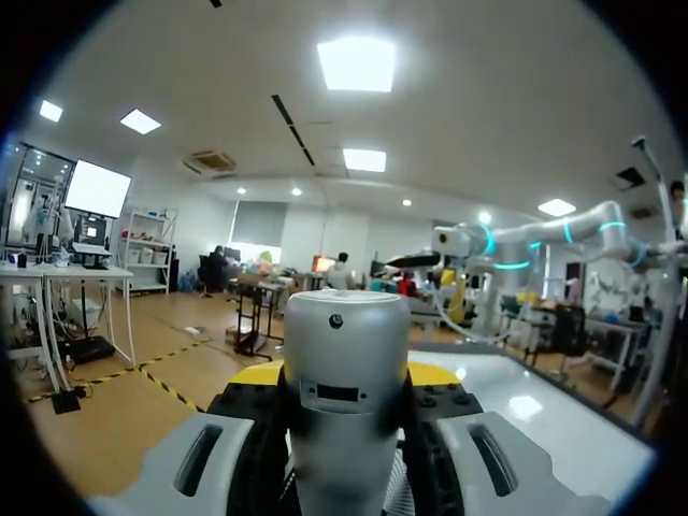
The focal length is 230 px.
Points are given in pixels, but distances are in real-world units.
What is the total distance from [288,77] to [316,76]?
10.58 inches

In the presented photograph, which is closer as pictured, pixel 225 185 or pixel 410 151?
pixel 410 151

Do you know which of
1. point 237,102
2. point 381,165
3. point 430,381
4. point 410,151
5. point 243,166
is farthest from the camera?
point 243,166

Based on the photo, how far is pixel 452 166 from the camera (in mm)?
2828

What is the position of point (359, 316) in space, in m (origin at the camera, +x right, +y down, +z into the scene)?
(0.003, 0.017, 0.075)

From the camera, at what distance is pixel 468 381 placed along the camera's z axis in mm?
411

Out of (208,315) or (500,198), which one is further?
(500,198)

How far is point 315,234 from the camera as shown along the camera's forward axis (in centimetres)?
492.0

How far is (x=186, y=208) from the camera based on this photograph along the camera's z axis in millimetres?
3950

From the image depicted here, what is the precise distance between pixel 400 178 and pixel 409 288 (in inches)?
78.24

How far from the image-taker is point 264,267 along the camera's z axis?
83.03 inches

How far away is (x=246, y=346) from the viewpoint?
2115 mm

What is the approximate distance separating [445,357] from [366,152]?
9.710 ft

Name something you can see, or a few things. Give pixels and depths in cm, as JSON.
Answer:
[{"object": "probe", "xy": [344, 334], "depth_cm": 7.3}]

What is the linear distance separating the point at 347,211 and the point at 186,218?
3.659 meters

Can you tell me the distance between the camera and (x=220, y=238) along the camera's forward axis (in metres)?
4.973

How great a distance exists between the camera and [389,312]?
80 millimetres

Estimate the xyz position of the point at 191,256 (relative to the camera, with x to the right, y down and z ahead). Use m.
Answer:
(-3.534, -0.206, 4.244)
